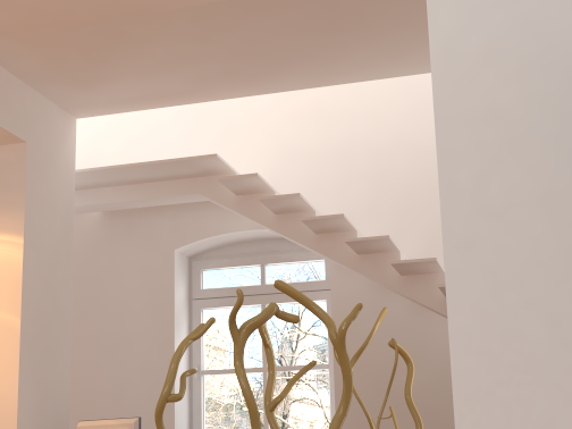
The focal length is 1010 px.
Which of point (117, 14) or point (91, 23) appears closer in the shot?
point (117, 14)

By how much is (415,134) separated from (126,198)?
91.3 inches

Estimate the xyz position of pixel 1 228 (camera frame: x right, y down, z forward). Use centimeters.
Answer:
(-187, 9, 655)

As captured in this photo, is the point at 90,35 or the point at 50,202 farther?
the point at 50,202

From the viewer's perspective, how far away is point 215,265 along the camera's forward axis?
851cm

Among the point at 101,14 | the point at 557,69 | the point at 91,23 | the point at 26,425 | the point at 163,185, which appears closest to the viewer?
the point at 557,69

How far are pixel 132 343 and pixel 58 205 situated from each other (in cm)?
167

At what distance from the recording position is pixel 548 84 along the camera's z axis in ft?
3.97

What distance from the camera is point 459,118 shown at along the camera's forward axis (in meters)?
1.23

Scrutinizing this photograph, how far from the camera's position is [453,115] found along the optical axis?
123 centimetres

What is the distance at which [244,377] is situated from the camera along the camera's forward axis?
52.3 inches

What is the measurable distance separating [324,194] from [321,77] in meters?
1.48

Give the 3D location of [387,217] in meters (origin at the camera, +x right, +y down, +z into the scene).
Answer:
(0.79, 0.02, 7.87)

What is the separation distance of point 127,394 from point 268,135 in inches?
94.5

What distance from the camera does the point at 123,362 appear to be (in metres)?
8.17

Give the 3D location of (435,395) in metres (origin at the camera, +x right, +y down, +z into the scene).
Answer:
(1.10, 1.34, 7.45)

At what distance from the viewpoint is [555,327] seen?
1.14m

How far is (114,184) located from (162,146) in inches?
35.2

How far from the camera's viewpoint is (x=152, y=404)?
802cm

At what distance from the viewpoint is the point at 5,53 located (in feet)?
20.4

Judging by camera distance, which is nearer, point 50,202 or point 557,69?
point 557,69

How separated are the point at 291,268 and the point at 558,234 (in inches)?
356

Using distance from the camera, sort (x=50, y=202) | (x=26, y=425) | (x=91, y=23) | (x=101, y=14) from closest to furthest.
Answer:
(x=101, y=14), (x=91, y=23), (x=26, y=425), (x=50, y=202)
